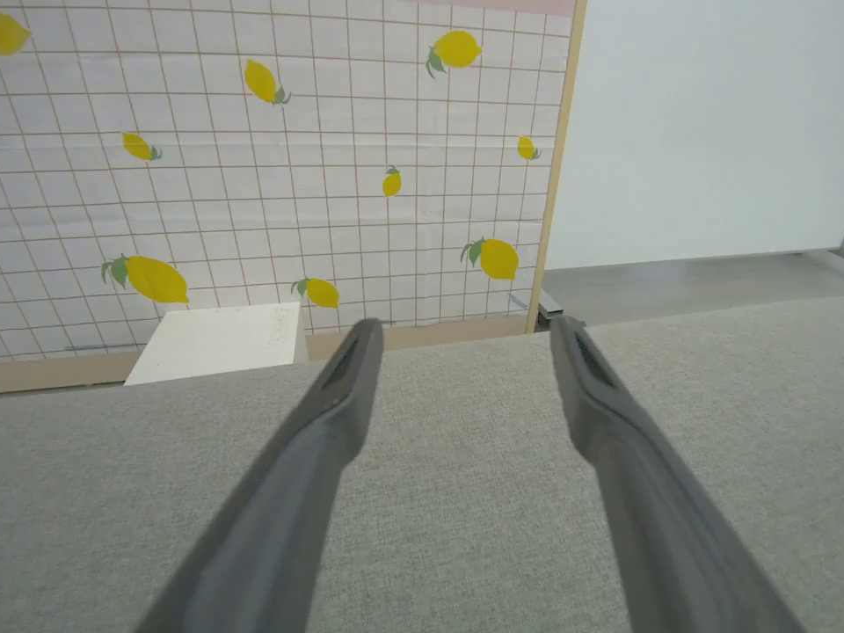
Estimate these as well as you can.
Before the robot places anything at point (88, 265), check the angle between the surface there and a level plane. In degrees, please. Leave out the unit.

84

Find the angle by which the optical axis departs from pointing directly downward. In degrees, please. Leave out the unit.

62

